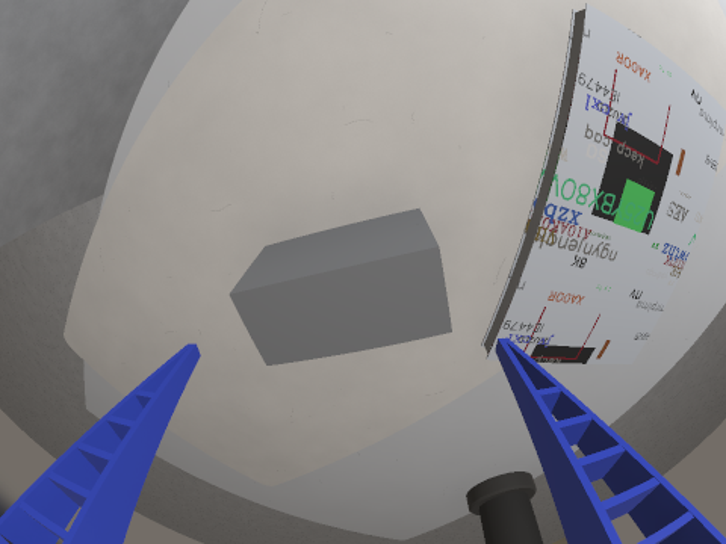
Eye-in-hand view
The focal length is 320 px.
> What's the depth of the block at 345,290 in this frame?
13.1 cm
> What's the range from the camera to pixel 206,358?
22.5 cm
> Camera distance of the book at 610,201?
14.7 cm
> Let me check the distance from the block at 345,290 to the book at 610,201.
15.9 cm
